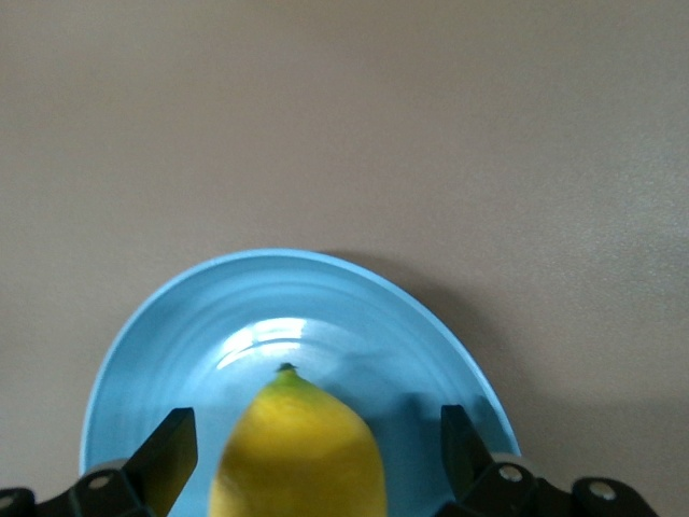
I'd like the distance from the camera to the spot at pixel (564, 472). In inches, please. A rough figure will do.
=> about 6 inches
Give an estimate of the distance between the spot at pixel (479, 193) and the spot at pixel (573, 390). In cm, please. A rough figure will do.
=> about 8 centimeters
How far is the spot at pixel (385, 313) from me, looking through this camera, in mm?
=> about 162 millimeters
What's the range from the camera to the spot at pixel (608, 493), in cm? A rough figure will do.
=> about 9 centimeters
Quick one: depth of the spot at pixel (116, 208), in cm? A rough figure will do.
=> about 23 centimeters
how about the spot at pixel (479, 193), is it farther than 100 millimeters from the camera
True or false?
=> true
